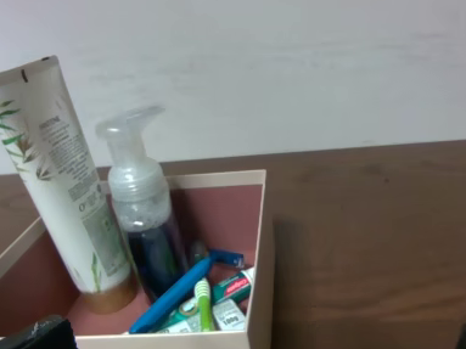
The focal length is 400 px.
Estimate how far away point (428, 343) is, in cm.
28.8
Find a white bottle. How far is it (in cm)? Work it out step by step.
Position in the image: (136, 179)
Opposite edges: (114, 208), (169, 199)
Size in pixels = sqrt((169 - 114)^2 + (208 - 199)^2) = 56 px
Real size ≈ 4.2 cm
Depth = focal length * real size / size in pixels = 400 * 4.2 / 56 = 30.0 cm
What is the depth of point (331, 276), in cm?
36.1
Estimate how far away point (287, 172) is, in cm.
55.5
